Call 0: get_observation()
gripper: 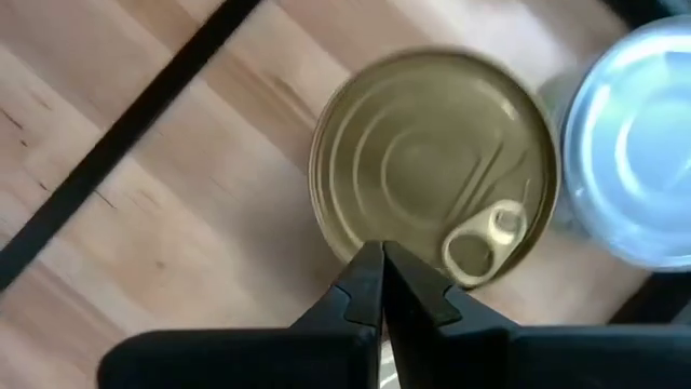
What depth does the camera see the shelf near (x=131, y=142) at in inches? Looks like 5.8 in.
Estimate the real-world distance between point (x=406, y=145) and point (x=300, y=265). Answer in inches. Estimated: 2.8 in.
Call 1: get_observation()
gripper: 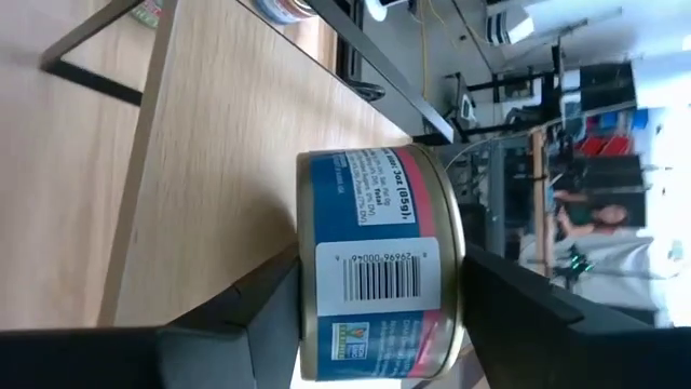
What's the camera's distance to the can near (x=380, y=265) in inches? Estimated at 3.5 in.
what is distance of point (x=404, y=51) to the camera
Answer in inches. About 71.3 in.
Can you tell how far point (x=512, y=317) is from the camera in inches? Around 2.8 in.
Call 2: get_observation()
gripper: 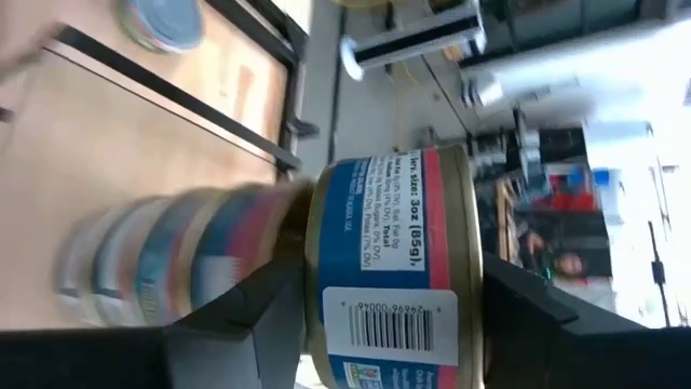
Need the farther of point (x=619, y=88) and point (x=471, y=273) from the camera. Point (x=619, y=88).
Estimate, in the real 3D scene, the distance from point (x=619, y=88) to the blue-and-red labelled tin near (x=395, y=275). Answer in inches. Around 189.3 in, point to point.
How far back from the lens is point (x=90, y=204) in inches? Close to 8.5 in.
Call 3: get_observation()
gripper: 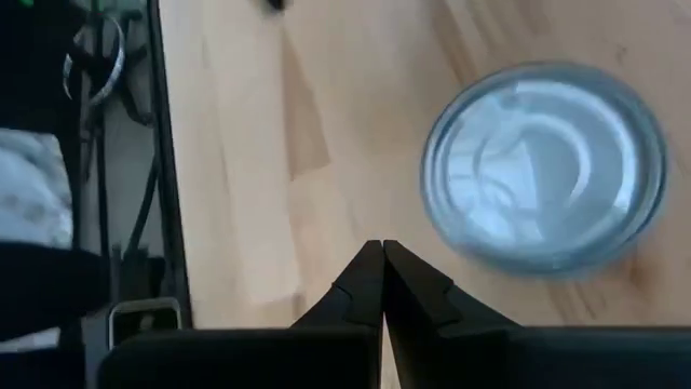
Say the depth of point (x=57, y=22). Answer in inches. About 72.1 in.
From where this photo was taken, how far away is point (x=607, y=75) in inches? It's roughly 6.1 in from the lens.
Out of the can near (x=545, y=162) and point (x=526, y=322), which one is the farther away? Point (x=526, y=322) sits farther back.
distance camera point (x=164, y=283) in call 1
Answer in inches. The camera is 4.5 in from point (x=164, y=283) in call 1.
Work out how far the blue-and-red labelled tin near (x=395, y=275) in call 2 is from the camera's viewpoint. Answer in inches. Depth: 3.2 in.
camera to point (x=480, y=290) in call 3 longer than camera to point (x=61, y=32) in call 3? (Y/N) N
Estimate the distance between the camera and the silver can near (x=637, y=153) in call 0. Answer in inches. It's about 4.9 in away.
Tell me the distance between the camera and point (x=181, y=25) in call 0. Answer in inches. Roughly 5.7 in from the viewpoint.
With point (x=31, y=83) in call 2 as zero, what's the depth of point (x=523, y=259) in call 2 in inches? Roughly 109.3 in.
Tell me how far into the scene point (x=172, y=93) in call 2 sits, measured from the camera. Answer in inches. Point (x=172, y=93) in call 2 sits about 10.0 in away.
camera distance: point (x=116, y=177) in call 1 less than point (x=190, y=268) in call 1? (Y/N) N
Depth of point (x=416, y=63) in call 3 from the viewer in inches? It's roughly 7.9 in from the lens.
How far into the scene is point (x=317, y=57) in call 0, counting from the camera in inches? The camera is 5.8 in from point (x=317, y=57) in call 0.
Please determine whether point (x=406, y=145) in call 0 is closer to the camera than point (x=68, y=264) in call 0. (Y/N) Y
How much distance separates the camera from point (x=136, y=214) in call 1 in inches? It's 4.2 in away.
